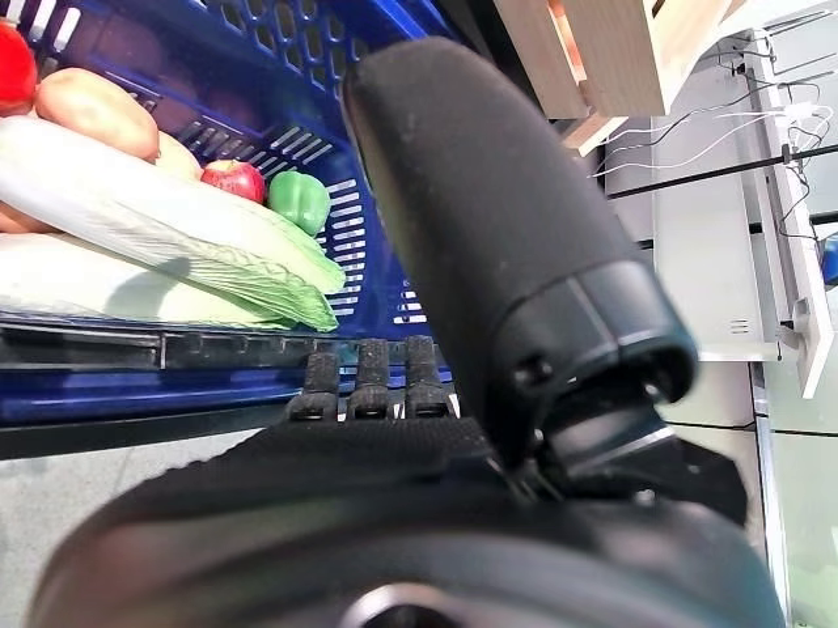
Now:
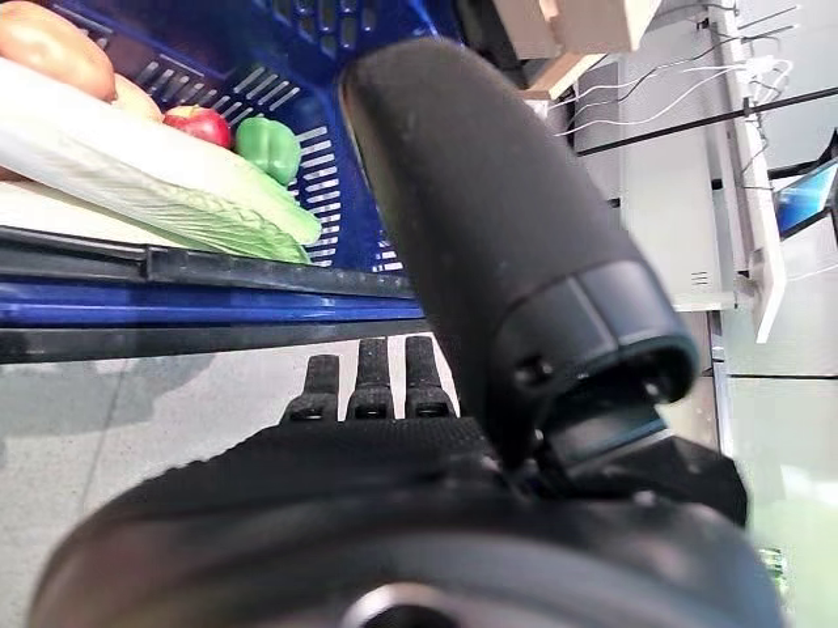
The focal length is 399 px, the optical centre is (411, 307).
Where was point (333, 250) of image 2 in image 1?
[355, 298]
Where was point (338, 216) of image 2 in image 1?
[362, 265]
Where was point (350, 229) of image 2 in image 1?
[373, 277]
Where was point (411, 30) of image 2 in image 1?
hidden
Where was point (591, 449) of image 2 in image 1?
on the gripper
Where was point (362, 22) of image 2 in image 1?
hidden
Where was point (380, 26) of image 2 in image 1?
hidden
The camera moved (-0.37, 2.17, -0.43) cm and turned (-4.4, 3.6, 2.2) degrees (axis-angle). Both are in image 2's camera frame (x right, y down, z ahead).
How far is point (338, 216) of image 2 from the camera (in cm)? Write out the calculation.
Same point in image 1: (362, 265)
Lens distortion: small
With the camera's turn undone = (362, 265) rotated by (4.4, -3.6, -2.2) degrees = (333, 236)
Disparity in y = 236 − 216 = 20 px
Pixels from centre = 236 − 307 = -71 px
Depth = (focal length × move down − pixels from centre × move ahead) ÷ disparity = (399 × 2.17 − (-71) × (-0.43)) ÷ 20 = (865.83 − 30.53) ÷ 20 = 835.3 ÷ 20 = 41.8 cm
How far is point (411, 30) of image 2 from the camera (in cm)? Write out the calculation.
Same point in image 1: hidden, so can't triangulate
Depth by eye ≈ 35.1 cm
